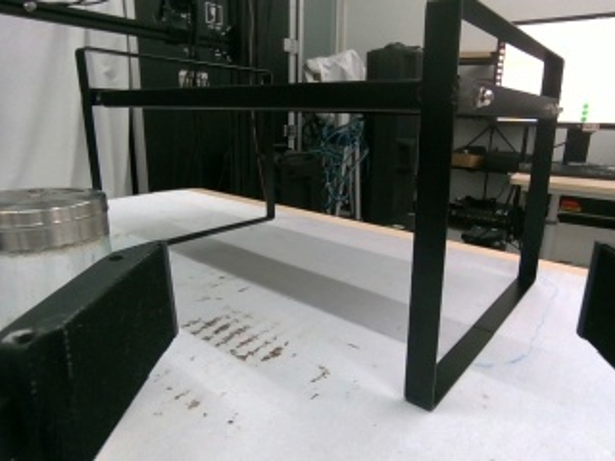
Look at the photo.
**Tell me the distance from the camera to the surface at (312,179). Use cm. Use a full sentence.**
From the viewpoint of this photo, the surface at (312,179) is 228 cm away.

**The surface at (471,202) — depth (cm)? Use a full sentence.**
The surface at (471,202) appears at a camera distance of 313 cm.

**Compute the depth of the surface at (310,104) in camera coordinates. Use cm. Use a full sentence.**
The surface at (310,104) sits 21 cm from the camera.

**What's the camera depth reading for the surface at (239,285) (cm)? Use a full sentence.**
From where the picture was taken, the surface at (239,285) is about 34 cm away.

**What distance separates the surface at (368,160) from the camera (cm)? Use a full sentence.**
The surface at (368,160) appears at a camera distance of 262 cm.

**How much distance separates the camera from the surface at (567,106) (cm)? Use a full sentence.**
In this image, the depth of the surface at (567,106) is roughly 136 cm.

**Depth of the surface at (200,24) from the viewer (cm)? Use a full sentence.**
The range from the camera to the surface at (200,24) is 141 cm.

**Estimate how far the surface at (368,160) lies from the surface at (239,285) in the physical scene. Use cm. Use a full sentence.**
The Euclidean distance from the surface at (239,285) to the surface at (368,160) measures 237 cm.

